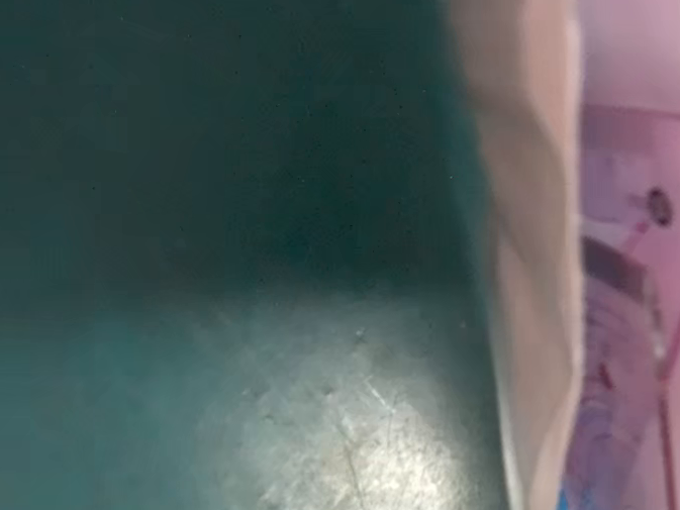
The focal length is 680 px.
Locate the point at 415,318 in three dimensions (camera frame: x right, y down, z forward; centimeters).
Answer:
(1.6, 1.2, 14.3)

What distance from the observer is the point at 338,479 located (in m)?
0.150

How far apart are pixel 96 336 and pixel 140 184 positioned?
0.028m

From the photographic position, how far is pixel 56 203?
139mm

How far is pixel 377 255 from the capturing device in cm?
14.1

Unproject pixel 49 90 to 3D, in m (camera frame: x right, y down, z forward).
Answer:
(-0.045, -0.024, 0.135)

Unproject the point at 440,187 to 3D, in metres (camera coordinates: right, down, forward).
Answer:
(0.021, -0.012, 0.138)

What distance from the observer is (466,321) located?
5.65 inches

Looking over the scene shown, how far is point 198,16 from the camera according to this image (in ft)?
0.436

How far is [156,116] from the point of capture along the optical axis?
13.6 centimetres

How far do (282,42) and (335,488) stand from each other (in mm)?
84

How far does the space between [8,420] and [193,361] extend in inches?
1.33

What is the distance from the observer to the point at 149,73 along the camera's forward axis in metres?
0.135

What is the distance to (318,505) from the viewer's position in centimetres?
15.2

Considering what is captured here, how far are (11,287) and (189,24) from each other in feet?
0.176

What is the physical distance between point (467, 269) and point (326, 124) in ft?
0.122

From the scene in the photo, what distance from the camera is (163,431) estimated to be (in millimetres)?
148
